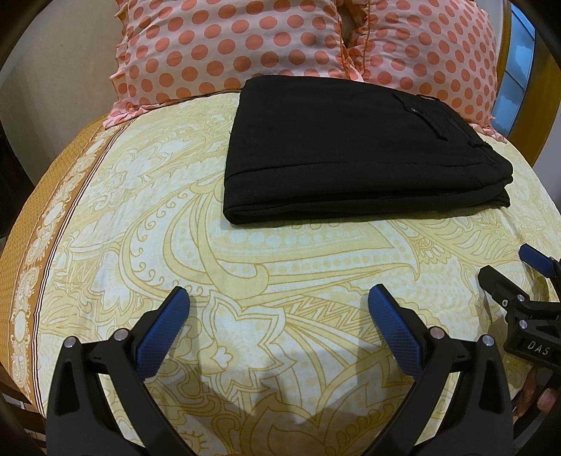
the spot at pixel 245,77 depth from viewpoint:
28.4 cm
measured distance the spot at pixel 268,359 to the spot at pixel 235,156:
13.6 cm
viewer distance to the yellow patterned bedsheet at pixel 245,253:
12.9 cm
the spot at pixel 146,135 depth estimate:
23.0 cm
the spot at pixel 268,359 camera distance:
9.4 cm
